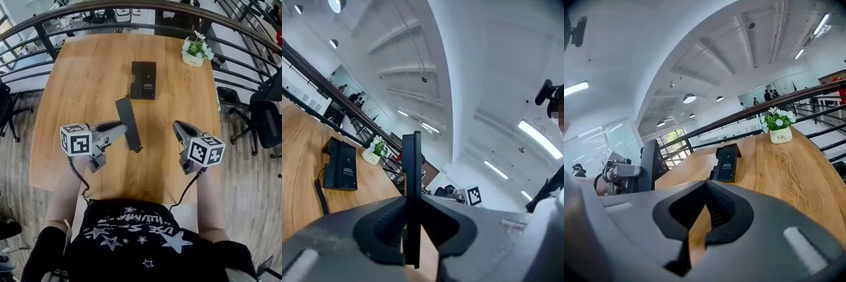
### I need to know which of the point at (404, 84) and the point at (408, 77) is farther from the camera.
The point at (404, 84).

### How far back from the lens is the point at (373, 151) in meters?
0.56 metres.

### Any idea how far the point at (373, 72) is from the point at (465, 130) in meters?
5.23 metres.

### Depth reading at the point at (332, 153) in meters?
0.22 metres.

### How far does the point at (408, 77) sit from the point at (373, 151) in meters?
3.79 metres.

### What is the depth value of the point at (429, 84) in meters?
3.04 metres.

